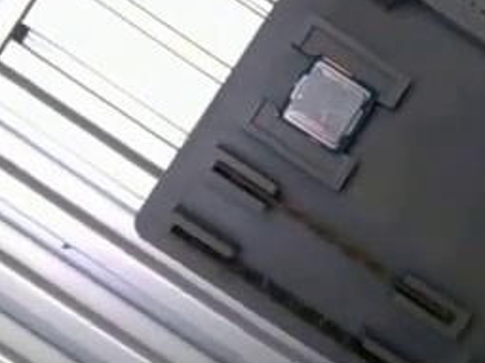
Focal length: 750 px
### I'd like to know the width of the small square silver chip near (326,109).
Around 4 centimeters

